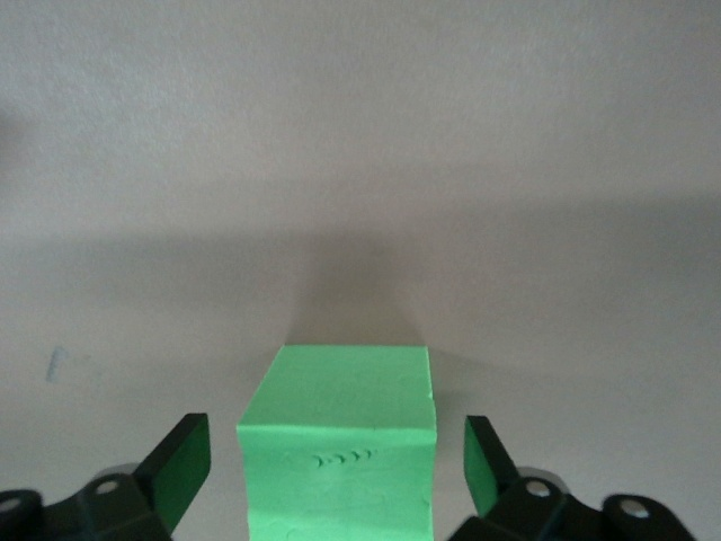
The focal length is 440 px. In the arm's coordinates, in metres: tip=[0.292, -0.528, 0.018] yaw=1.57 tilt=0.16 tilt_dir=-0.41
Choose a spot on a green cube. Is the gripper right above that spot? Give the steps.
Green cube: pixel (340, 452)
Spot straight below the gripper: (336, 440)
Error right in the picture ≈ 0.006 m
Error up in the picture ≈ 0.018 m (measured in the arm's xy plane; from this camera angle, the point appears below the landing spot)
Picture right, in the arm's axes = (cos(yaw), sin(yaw)) = (cos(1.57), sin(1.57)) = (0.001, 1.000)
Picture up, in the arm's axes = (-sin(yaw), cos(yaw)) = (-1.000, 0.001)
Move = error right * picture right + error up * picture up = 0.006 * (0.001, 1.000) + 0.018 * (-1.000, 0.001) = (-0.018, 0.006) m
Target = tip + move = (0.292, -0.528) + (-0.018, 0.006) = (0.274, -0.522) m
Distance to move = sqrt((-0.018)^2 + 0.006^2) = 0.019 m
Lined up (within 0.02 m)? 0.019 < 0.02, so yes
